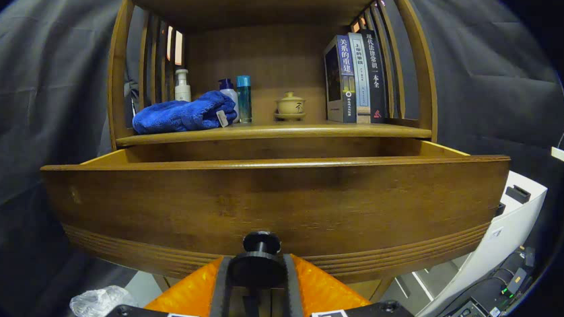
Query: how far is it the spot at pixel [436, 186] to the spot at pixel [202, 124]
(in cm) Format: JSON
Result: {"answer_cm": 35.0}
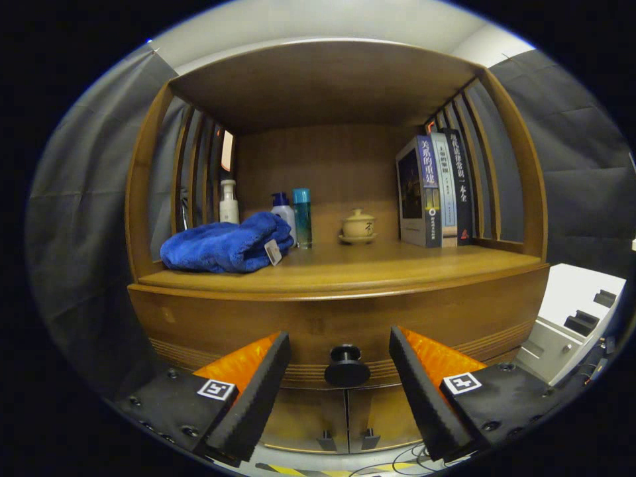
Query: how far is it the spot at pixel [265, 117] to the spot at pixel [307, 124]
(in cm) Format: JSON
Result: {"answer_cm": 12.6}
